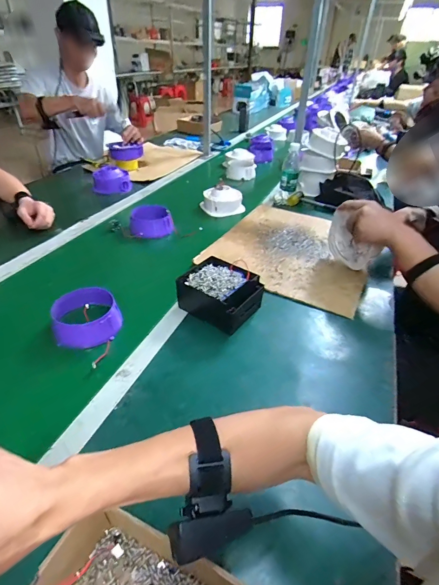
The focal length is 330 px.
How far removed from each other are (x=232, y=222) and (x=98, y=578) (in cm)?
105.8

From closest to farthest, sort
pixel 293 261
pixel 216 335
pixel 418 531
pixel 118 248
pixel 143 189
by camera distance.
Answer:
pixel 418 531
pixel 216 335
pixel 293 261
pixel 118 248
pixel 143 189

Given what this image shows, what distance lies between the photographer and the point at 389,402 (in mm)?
523

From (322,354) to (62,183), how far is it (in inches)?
46.39

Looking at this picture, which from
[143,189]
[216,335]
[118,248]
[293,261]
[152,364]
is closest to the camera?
[152,364]

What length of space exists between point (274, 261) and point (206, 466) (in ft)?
2.071

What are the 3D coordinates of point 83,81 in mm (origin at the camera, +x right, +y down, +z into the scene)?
(-664, -1033, 1600)

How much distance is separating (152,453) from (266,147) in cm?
169.4

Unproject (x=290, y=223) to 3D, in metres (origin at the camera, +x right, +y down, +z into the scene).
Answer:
(0.224, -0.216, 1.030)

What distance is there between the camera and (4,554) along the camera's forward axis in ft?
0.676

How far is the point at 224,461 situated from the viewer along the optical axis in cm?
28.0

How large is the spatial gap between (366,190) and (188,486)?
1134mm

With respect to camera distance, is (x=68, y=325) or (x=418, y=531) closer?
(x=418, y=531)

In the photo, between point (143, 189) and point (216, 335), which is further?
point (143, 189)

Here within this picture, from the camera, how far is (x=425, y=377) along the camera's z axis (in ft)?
3.011

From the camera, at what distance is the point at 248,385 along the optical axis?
57.7 centimetres

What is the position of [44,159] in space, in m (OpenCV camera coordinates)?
(-0.880, -0.669, 1.647)

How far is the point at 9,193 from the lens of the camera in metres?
1.043

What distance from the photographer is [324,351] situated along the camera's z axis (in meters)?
0.615

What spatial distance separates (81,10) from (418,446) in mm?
1962

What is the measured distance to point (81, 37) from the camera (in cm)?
149.3

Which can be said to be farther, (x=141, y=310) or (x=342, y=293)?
(x=141, y=310)

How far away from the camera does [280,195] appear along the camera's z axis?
1.178 meters
